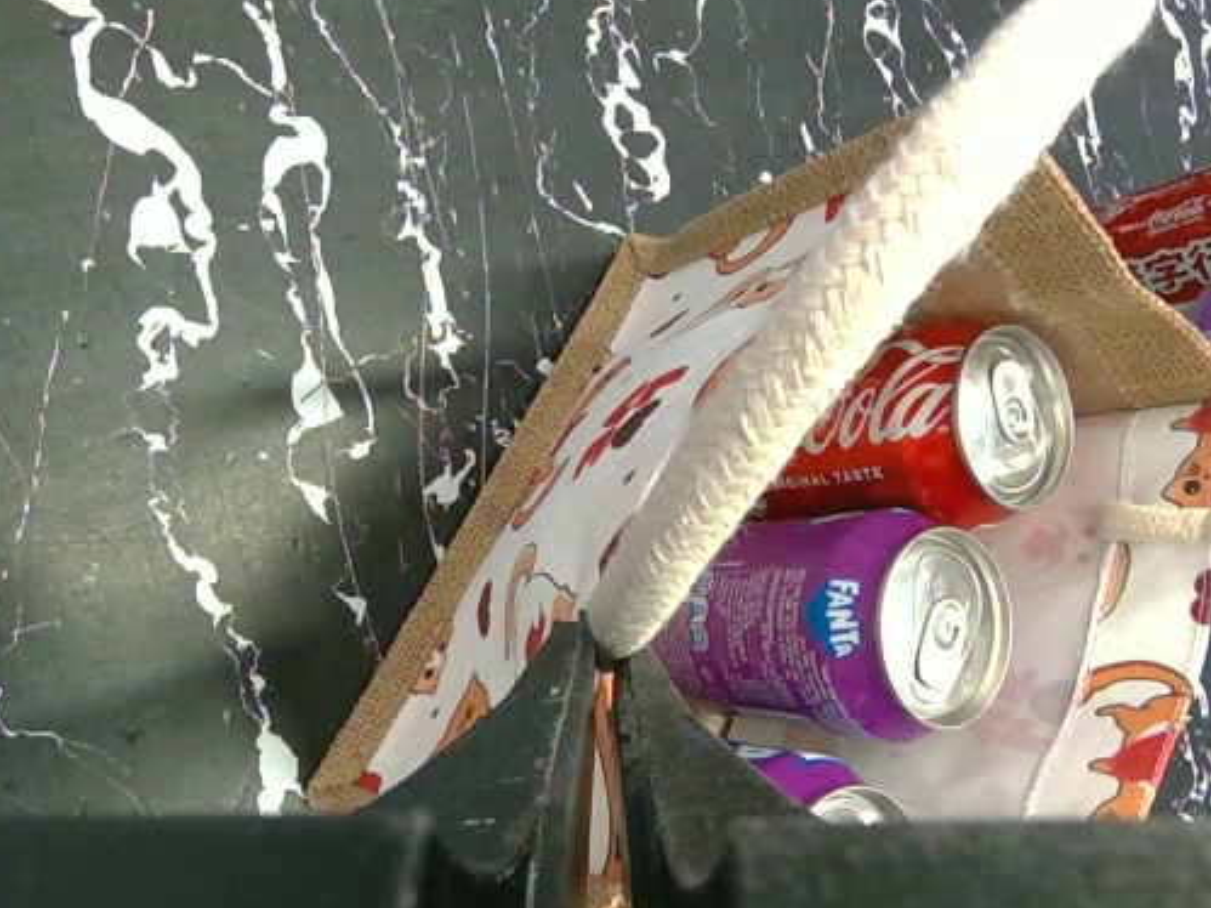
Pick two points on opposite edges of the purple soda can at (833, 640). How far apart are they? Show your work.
Real size ~ 5.9 cm
Edges: (814, 721), (864, 513)
Size in pixels = sqrt((864 - 814)**2 + (721 - 513)**2) = 214 px
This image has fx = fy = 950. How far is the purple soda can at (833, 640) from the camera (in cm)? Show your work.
Depth = focal length * real size / size in pixels = 950 * 5.9 / 214 = 26.2 cm
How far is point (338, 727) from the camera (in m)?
0.277
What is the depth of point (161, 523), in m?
0.254
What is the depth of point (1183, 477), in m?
0.267
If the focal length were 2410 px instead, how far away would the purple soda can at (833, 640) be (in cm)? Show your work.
Depth = focal length * real size / size in pixels = 2410 * 5.9 / 214 = 66.4 cm
